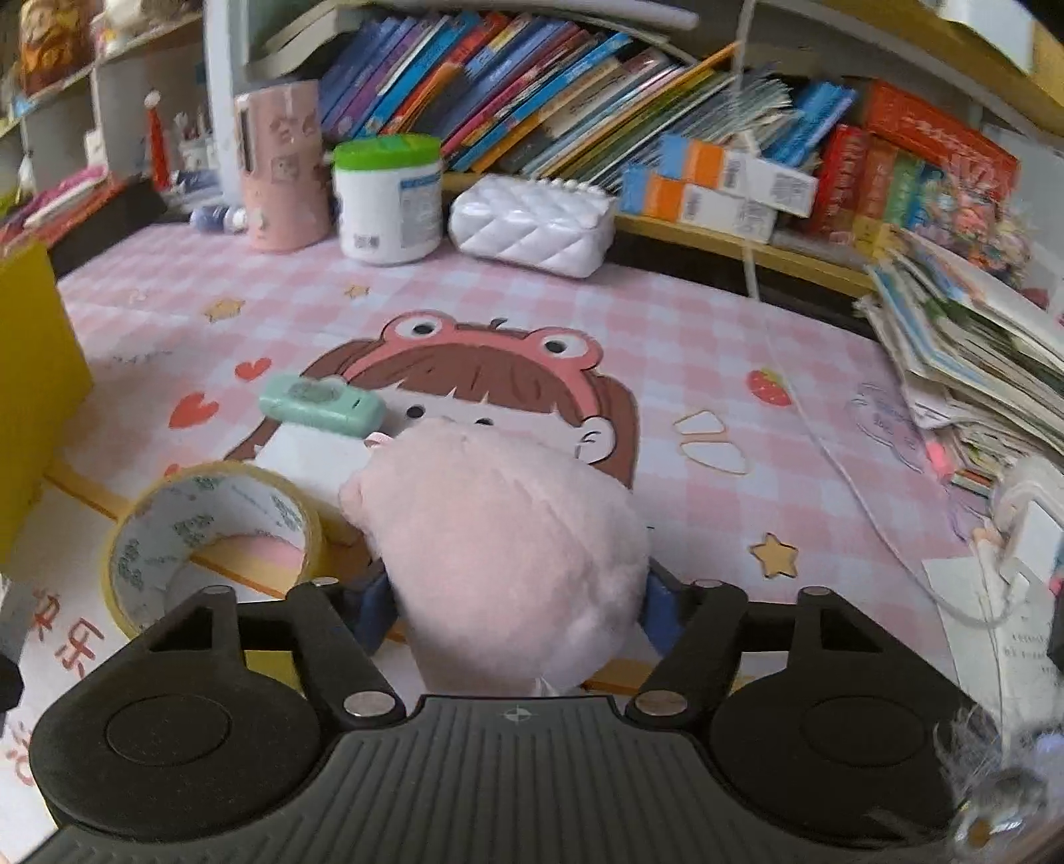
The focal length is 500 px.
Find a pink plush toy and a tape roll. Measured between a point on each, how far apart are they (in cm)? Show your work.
Pink plush toy: pixel (505, 540), depth ≈ 10.4 cm
Tape roll: pixel (211, 532), depth ≈ 18.1 cm
Offset in the image plane ≈ 12.8 cm
Depth offset = 18.1 - 10.4 = 7.7 cm
Straight-line distance = √(offset in the image plane² + depth offset²) = √(12.8² + 7.7²) = 14.9 cm
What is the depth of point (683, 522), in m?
0.212
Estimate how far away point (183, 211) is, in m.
0.556
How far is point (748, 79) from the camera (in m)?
0.335
